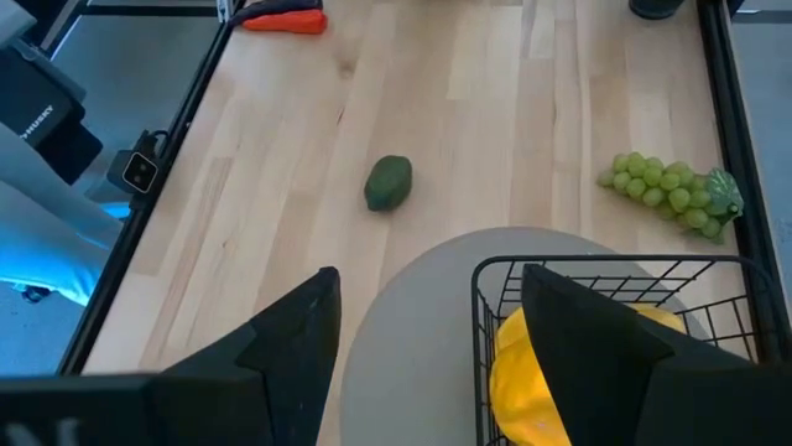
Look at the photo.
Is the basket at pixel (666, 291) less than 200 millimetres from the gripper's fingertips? nope
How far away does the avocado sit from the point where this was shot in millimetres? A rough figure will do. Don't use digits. four hundred sixty-nine millimetres
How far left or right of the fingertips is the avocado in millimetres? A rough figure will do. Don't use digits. fifteen millimetres left
